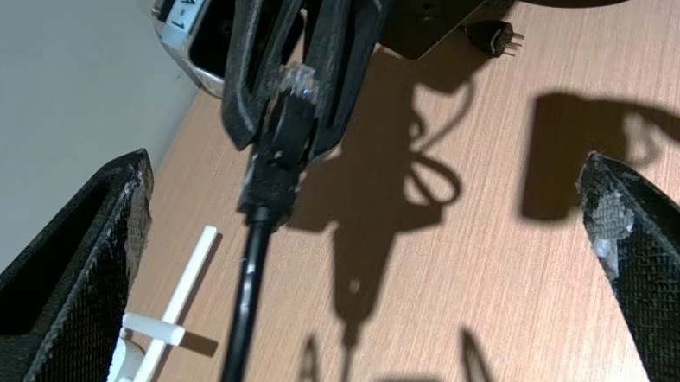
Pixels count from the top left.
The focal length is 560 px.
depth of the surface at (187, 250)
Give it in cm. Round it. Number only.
58
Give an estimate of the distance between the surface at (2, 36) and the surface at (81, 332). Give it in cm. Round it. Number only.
53
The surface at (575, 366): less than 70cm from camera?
yes
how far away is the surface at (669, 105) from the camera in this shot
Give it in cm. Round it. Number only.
45
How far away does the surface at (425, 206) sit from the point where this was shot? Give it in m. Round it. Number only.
0.50
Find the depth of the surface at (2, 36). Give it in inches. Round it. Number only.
20
